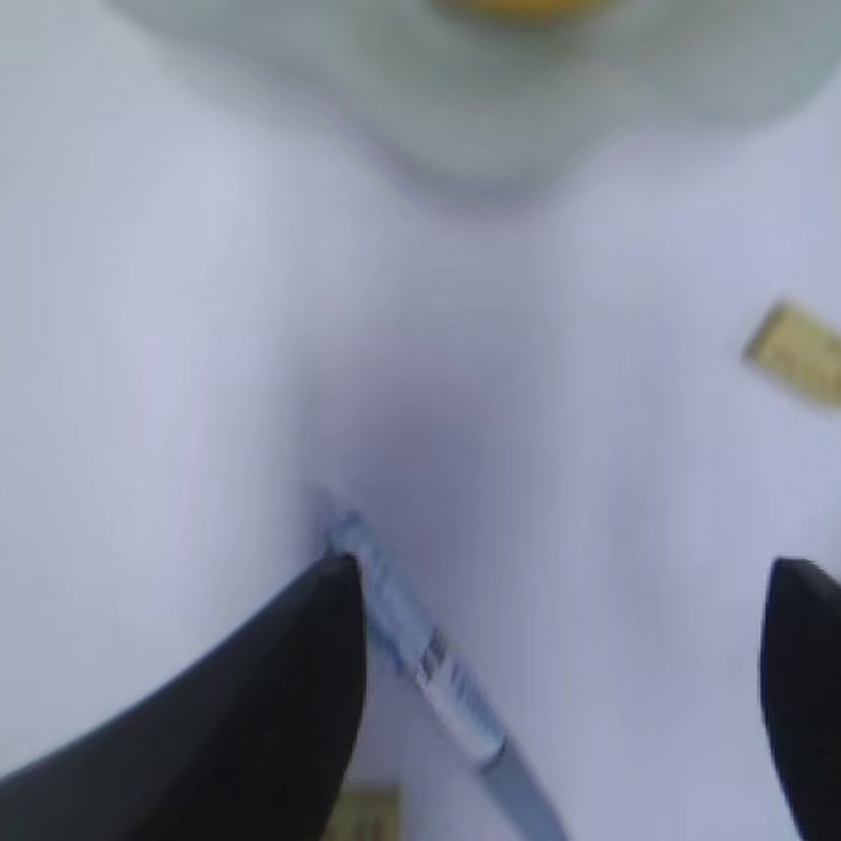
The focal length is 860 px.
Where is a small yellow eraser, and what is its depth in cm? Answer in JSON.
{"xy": [794, 346], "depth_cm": 24.4}
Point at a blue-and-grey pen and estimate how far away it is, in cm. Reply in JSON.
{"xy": [400, 626], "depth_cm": 23.3}
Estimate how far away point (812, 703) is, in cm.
10.1
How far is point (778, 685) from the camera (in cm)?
11.3
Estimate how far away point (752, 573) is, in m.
0.264
